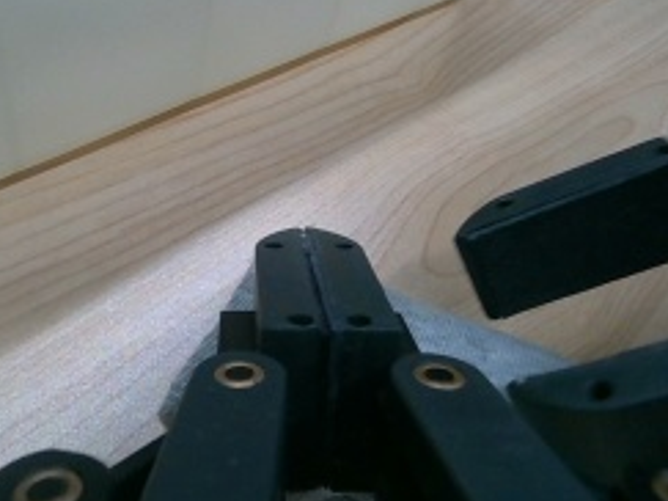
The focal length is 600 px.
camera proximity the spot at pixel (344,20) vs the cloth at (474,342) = the cloth at (474,342)
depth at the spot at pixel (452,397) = 69 millimetres
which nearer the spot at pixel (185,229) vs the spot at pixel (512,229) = the spot at pixel (512,229)
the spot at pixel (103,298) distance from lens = 128 millimetres
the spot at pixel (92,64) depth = 133 millimetres
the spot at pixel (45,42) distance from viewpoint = 119 millimetres
